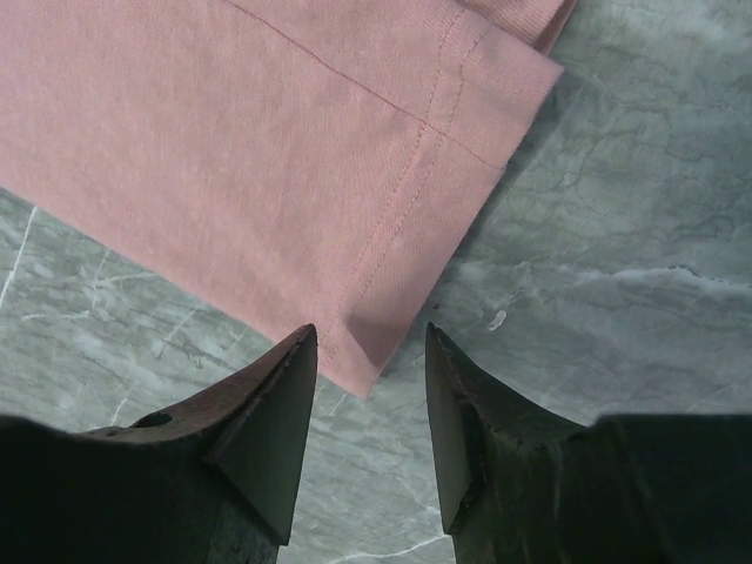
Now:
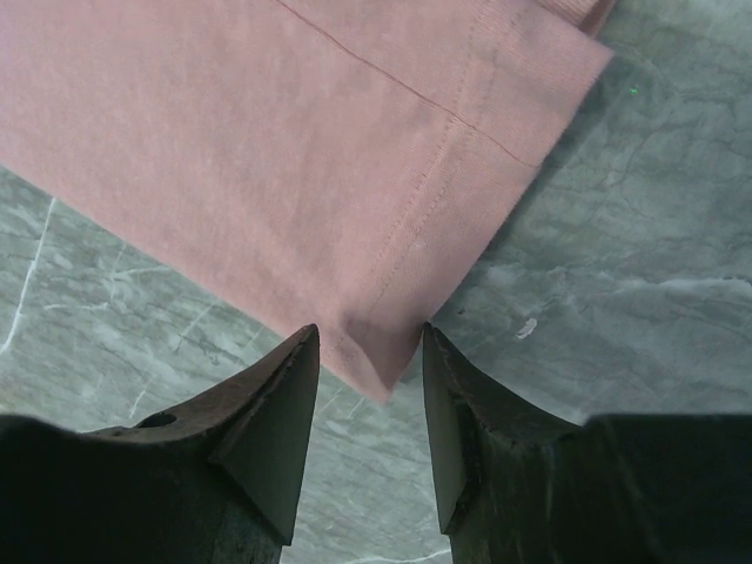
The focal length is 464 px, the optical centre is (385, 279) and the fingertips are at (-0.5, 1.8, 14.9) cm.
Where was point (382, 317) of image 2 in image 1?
[365, 314]
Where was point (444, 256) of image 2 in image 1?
[422, 254]
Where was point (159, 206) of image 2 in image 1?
[144, 213]
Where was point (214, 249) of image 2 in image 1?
[199, 254]
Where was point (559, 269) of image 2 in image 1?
[525, 264]
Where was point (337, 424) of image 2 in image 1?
[320, 422]
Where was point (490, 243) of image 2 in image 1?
[463, 241]
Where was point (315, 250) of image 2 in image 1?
[298, 252]
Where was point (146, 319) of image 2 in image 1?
[128, 325]
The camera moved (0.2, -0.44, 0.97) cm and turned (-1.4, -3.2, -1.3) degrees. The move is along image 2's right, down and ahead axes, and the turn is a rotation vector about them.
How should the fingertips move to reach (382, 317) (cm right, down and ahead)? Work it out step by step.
In image 1: (365, 314)
Lens distortion: small
Without the rotation = (365, 314) rotated by (1.4, 3.2, 1.3) degrees = (390, 302)
Disparity in y = 302 − 317 = -15 px
Pixels from centre = 302 − 279 = 23 px
Depth = (focal length × move down − pixels from centre × move ahead) ÷ disparity = (464 × (-0.44) − 23 × 0.97) ÷ (-15) = (-204.16 − 22.31) ÷ (-15) = -226.47 ÷ (-15) = 15.1 cm
Right of the camera = (x − centre x) × depth ÷ focal length = (382 − 385) × 15.1 ÷ 464 = -0.1 cm
Down from the camera = (y − centre y) × depth ÷ focal length = (317 − 279) × 15.1 ÷ 464 = 1.2 cm
Offset = (right, down, depth) − fingertips = (-0.1, 1.2, 15.1) − (-0.5, 1.8, 14.9) = (0.4, -0.6, 0.2) cm
Would closing now pinch that exact spot? maybe
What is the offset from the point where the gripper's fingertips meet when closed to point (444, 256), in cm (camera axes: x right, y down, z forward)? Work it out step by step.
In image 1: (422, 254)
Lens distortion: small
Without the rotation = (422, 254) rotated by (1.4, 3.2, 1.3) degrees = (449, 244)
Disparity in y = 244 − 256 = -12 px
Pixels from centre = 244 − 279 = -35 px
Depth = (focal length × move down − pixels from centre × move ahead) ÷ disparity = (464 × (-0.44) − (-35) × 0.97) ÷ (-12) = (-204.16 − (-33.95)) ÷ (-12) = -170.21 ÷ (-12) = 14.2 cm
Right of the camera = (x − centre x) × depth ÷ focal length = (444 − 385) × 14.2 ÷ 464 = 1.8 cm
Down from the camera = (y − centre y) × depth ÷ focal length = (256 − 279) × 14.2 ÷ 464 = -0.7 cm
Offset = (right, down, depth) − fingertips = (1.8, -0.7, 14.2) − (-0.5, 1.8, 14.9) = (2.3, -2.5, -0.7) cm
Would closing now pinch that exact spot? no
